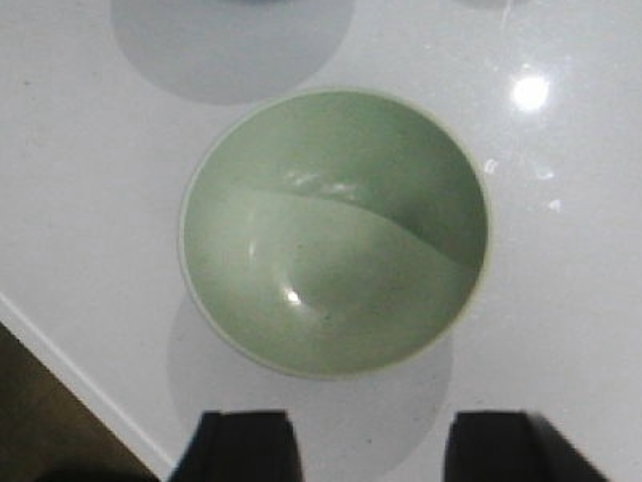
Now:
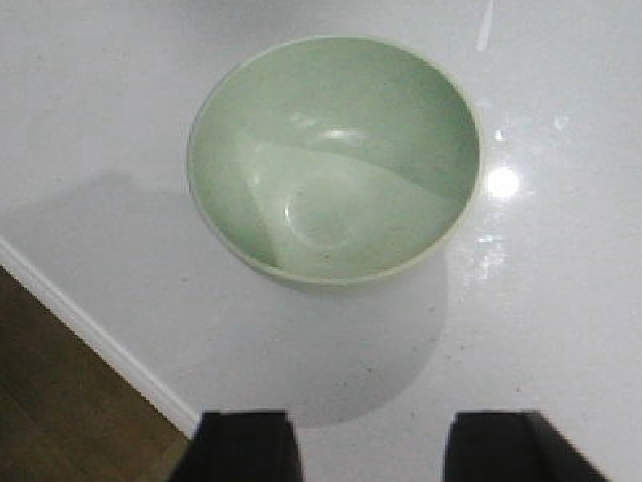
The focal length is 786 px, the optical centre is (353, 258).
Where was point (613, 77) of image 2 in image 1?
[641, 110]
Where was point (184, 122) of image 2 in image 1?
[181, 158]
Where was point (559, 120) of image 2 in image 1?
[579, 161]
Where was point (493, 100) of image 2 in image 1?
[509, 136]
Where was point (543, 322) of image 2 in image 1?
[550, 392]
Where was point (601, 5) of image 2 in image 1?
[632, 23]
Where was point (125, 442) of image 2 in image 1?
hidden
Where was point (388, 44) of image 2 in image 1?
[393, 100]
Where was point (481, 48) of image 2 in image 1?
[498, 74]
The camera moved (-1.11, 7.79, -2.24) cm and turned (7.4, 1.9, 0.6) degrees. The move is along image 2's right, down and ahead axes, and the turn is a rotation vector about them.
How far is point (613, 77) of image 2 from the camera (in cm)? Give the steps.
In image 1: (641, 110)
Lens distortion: small
With the camera's turn undone = (641, 110) rotated by (-7.4, -1.9, -0.6) degrees = (606, 211)
Parallax in y = 211 - 77 = 134 px
Pixels from centre = 211 - 258 = -47 px
Depth = (focal length · move down - pixels from centre · move ahead) / parallax = (786 · 7.79 - (-47) · (-2.24)) / 134 = (6122.94 - 105.28) / 134 = 6017.66 / 134 = 44.9 cm
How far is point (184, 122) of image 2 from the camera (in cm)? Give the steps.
In image 1: (181, 158)
Lens distortion: small
With the camera's turn undone = (181, 158) rotated by (-7.4, -1.9, -0.6) degrees = (154, 262)
Parallax in y = 262 - 122 = 140 px
Pixels from centre = 262 - 258 = 4 px
Depth = (focal length · move down - pixels from centre · move ahead) / parallax = (786 · 7.79 - 4 · (-2.24)) / 140 = (6122.94 - (-8.96)) / 140 = 6131.9 / 140 = 43.8 cm
